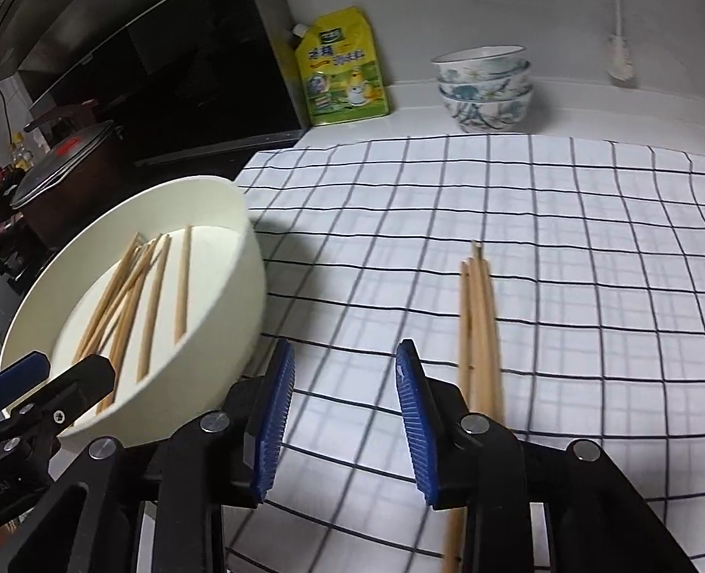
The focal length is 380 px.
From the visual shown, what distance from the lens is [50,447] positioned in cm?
9.1

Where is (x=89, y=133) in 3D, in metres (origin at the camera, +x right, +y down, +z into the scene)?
(-0.339, -0.194, 0.365)

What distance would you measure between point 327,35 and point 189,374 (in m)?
0.51

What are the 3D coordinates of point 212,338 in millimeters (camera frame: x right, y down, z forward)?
(-82, 31, 209)

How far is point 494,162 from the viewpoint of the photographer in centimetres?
35.6

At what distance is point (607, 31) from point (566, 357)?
0.45 m

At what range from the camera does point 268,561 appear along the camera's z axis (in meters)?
0.16

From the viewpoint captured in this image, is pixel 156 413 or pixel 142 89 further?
pixel 142 89

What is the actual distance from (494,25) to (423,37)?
0.10 m

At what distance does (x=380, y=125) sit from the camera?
501mm

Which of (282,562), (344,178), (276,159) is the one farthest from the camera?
(276,159)

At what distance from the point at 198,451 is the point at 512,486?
0.06 metres

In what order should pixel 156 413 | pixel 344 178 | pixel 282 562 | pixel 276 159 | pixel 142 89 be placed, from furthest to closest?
pixel 142 89, pixel 276 159, pixel 344 178, pixel 156 413, pixel 282 562

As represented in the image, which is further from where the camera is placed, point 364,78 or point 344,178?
point 364,78

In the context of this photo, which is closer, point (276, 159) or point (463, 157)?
point (463, 157)

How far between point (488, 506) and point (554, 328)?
0.20m

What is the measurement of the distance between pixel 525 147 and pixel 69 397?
420 mm

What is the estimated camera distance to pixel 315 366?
25.6 centimetres

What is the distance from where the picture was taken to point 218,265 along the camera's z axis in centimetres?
32.1

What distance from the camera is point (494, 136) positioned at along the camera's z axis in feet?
1.20

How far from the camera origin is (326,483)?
19.6cm

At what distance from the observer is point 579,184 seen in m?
0.31

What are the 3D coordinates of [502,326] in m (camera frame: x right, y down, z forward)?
(0.102, 0.028, 0.239)
